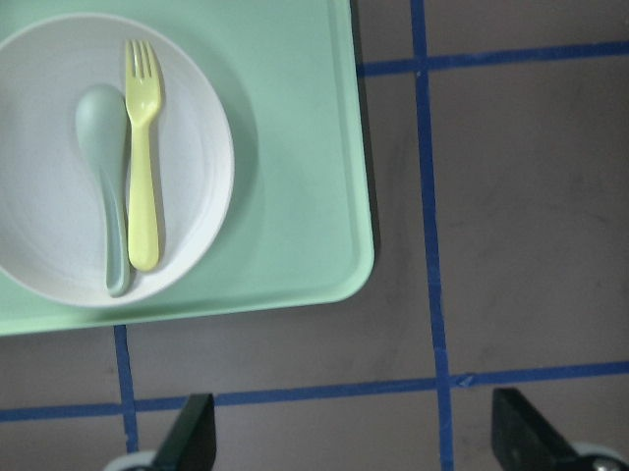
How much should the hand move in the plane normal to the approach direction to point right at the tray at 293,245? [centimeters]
left 3.1, up 3.2
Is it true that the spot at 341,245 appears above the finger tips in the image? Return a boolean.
True
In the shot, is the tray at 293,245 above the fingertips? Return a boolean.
True
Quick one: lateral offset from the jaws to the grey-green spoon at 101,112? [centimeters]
left 16.4
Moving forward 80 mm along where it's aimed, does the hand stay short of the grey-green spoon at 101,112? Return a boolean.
True
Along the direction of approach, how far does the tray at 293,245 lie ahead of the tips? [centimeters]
18.5
